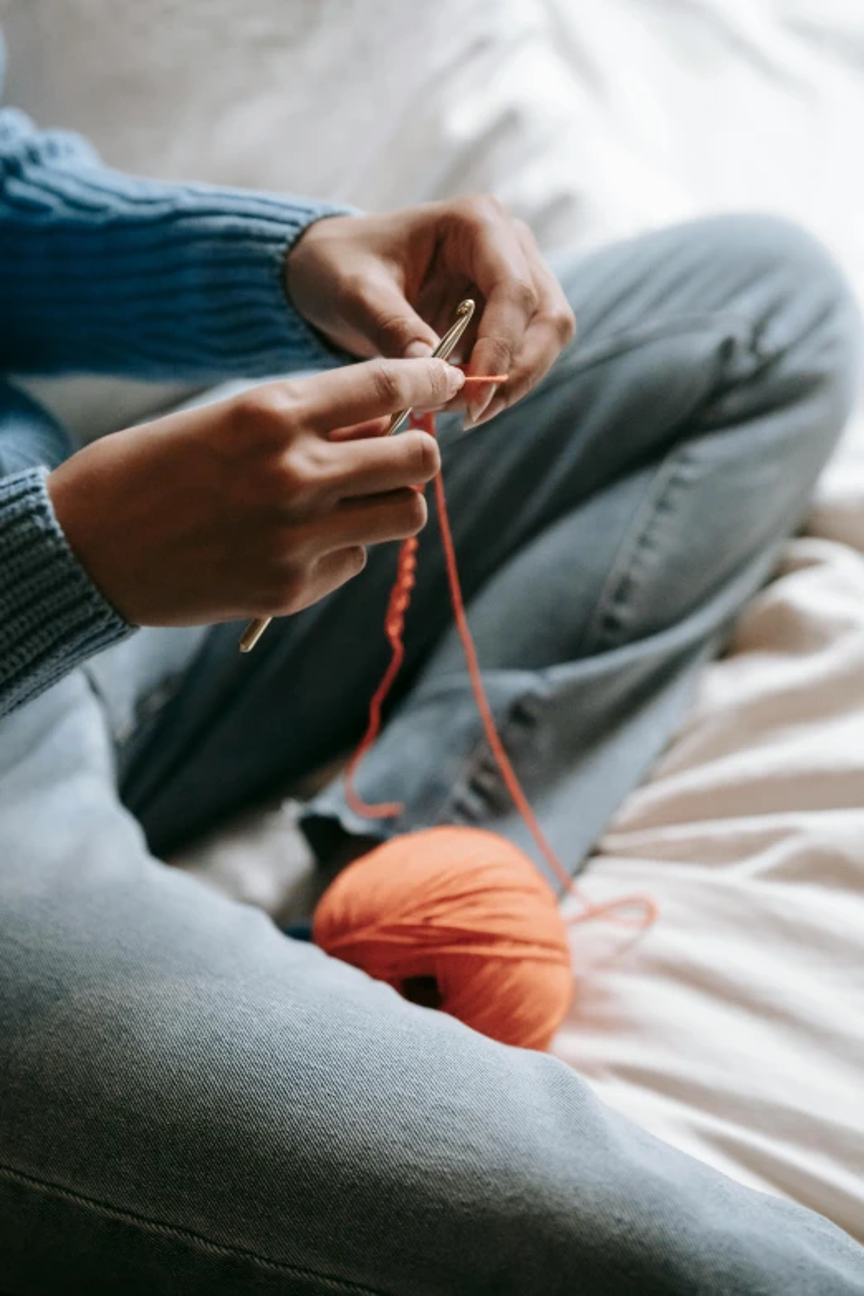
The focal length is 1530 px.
Query: From the camera, how far is the metal knitting needle at [393, 427]? No need to be exact.
Result: The metal knitting needle at [393, 427] sits about 0.50 m away.
Query: Given point [363, 264] and point [187, 646], return the one closer to the camera.
Result: The nearer one is point [363, 264].
Query: the depth at point [197, 316]? No need to be exact.
Result: Looks like 0.64 m.
